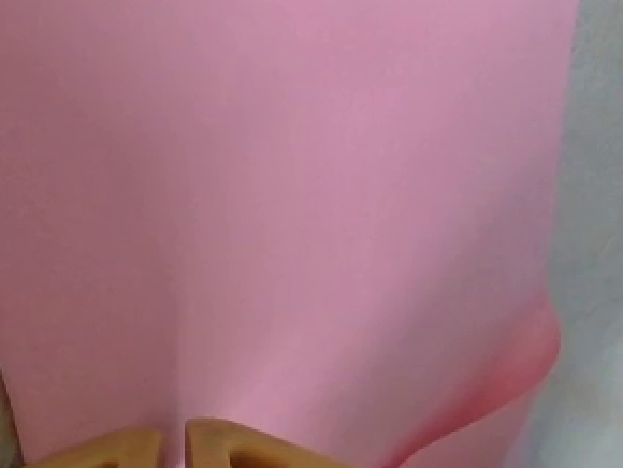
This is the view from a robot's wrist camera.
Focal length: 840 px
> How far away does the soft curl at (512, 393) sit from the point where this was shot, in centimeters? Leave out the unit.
16.4
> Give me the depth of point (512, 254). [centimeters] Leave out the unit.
14.5
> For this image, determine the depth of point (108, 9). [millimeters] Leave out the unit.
64
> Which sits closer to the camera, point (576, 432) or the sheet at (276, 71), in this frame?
sheet at (276, 71)
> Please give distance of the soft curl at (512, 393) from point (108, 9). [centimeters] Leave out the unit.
12.1
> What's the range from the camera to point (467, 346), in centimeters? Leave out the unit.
14.6
